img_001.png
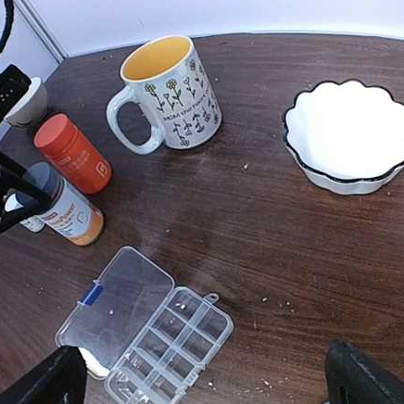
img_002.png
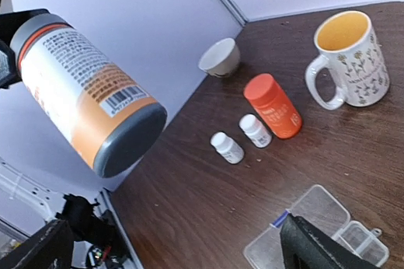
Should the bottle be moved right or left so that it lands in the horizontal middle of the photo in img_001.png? Right.
